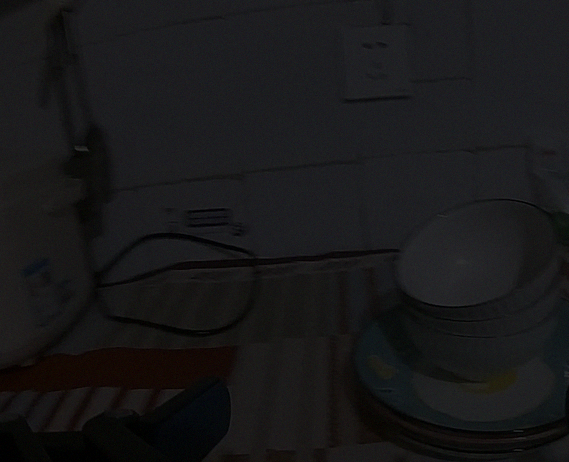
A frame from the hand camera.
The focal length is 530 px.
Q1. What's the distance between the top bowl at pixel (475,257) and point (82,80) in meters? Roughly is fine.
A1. 0.56 metres.

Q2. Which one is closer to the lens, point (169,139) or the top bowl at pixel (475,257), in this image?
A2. The top bowl at pixel (475,257).

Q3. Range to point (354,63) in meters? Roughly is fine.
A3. 0.62 metres.

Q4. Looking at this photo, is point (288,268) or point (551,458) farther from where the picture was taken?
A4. Point (288,268).

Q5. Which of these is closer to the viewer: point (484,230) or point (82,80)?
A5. Point (484,230).

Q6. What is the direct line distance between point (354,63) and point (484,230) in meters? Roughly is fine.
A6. 0.32 metres.

